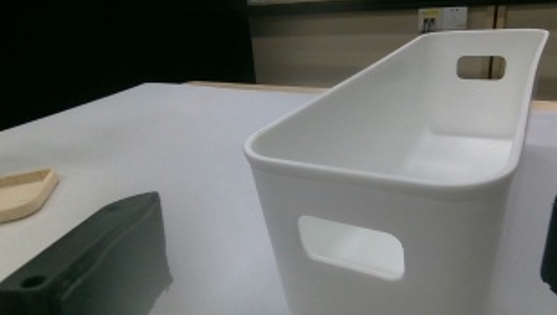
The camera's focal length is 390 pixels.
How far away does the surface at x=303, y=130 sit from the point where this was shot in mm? 188
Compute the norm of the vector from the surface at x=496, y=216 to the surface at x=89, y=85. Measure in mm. 1631
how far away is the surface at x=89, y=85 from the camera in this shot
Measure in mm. 1528
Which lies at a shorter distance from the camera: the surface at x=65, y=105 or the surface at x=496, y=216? surface at x=496, y=216
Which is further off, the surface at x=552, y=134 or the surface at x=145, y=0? surface at x=145, y=0
